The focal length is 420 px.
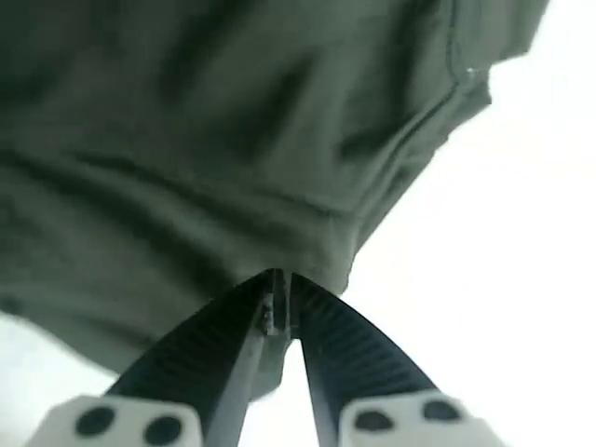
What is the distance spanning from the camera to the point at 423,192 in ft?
0.496

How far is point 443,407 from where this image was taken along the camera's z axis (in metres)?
0.076

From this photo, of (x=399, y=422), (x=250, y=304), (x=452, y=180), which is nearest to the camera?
(x=399, y=422)

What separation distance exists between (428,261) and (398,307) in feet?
0.075

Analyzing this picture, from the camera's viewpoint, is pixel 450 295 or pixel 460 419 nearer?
pixel 460 419

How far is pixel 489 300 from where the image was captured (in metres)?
0.168

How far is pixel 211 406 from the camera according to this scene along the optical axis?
0.079 metres

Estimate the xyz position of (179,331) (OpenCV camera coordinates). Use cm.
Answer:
(-3.1, 2.6, 10.2)

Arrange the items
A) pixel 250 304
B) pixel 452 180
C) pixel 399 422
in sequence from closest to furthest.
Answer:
1. pixel 399 422
2. pixel 250 304
3. pixel 452 180

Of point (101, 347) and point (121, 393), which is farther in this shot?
point (101, 347)

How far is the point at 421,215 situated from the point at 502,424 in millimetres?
112

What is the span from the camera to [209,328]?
105 mm

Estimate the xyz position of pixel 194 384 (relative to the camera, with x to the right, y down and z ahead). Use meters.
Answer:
(-0.023, 0.032, 0.085)

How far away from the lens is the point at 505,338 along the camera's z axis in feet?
0.575

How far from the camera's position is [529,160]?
14.8 centimetres

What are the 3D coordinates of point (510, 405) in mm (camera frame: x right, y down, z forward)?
(90, 81, 189)

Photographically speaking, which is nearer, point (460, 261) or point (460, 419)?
point (460, 419)

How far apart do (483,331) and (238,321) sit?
11.3 cm

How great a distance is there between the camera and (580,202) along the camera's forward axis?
155mm

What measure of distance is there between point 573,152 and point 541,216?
0.025 meters

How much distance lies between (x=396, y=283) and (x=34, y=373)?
0.148 meters

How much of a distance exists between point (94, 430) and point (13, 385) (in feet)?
0.443

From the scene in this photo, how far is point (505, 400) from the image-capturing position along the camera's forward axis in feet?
0.615
